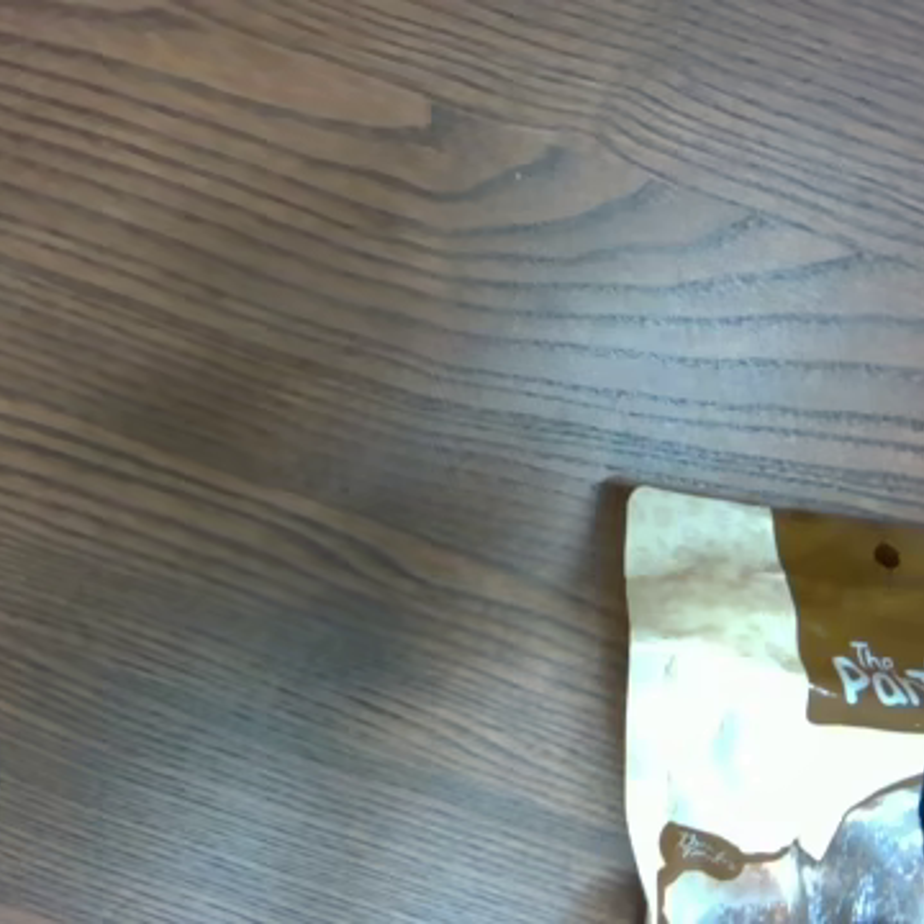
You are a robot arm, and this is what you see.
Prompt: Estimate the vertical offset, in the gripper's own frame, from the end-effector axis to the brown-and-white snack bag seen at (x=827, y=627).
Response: down by 7.6 cm

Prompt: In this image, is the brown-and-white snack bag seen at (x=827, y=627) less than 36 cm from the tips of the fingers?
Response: yes

